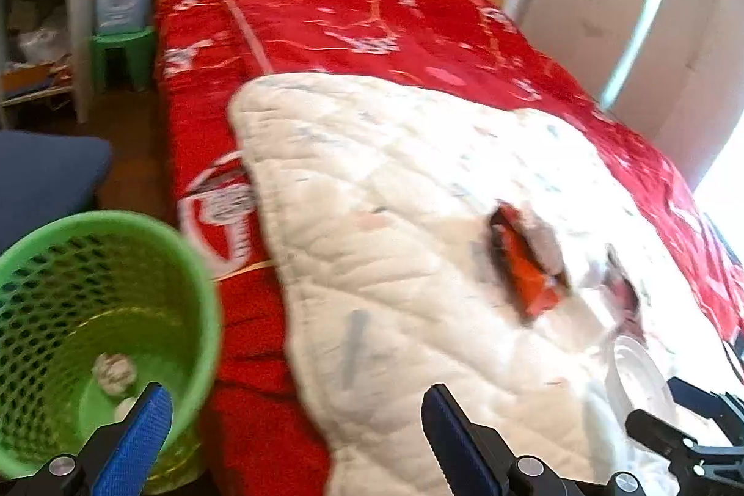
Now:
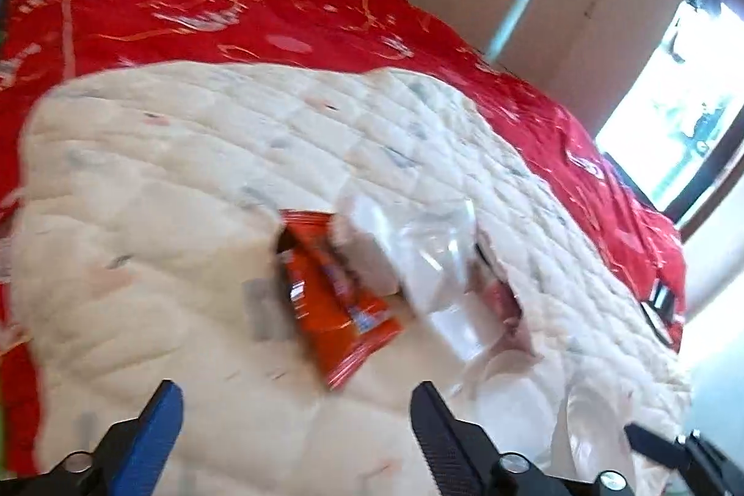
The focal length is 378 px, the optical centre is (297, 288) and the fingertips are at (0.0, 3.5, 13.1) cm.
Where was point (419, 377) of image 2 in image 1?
[573, 334]
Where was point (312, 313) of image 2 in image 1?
[518, 266]
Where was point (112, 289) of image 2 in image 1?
[375, 227]
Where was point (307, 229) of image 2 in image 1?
[510, 213]
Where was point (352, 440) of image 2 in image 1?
[540, 359]
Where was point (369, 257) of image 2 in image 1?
[548, 240]
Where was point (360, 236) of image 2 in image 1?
[543, 224]
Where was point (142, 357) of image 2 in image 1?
[406, 275]
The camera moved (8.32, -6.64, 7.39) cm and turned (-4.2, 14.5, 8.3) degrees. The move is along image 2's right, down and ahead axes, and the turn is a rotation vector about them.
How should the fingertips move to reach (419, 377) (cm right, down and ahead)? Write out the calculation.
In image 1: (573, 334)
Lens distortion: large, but it mostly cancels out here
With the camera's turn undone = (573, 334) rotated by (4.2, -14.5, -8.3) degrees = (448, 273)
Shift in y = 273 - 377 = -104 px
Pixels from centre = 273 - 288 = -15 px
Depth = (focal length * move down - pixels from centre * move ahead) / shift = (378 * (-6.64) - (-15) * 7.39) / (-104) = (-2509.92 - (-110.85)) / (-104) = -2399.07 / (-104) = 23.1 cm
Right of the camera ≈ 7.9 cm
Down from the camera ≈ 5.7 cm
Offset = (right, down, depth) - fingertips = (7.9, 5.7, 23.1) - (0.0, 3.5, 13.1) = (7.9, 2.2, 10.0) cm
If I closed now, would that point be between the fingertips? no
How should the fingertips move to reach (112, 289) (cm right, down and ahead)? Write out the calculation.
In image 1: (375, 227)
Lens distortion: too large to triangulate
Depth by eye ≈ 19.1 cm
Right of the camera ≈ -10.2 cm
Down from the camera ≈ 0.0 cm
Offset = (right, down, depth) - fingertips = (-10.2, 0.0, 19.1) - (0.0, 3.5, 13.1) = (-10.2, -3.5, 6.0) cm
If I closed now, would that point be between the fingertips? no
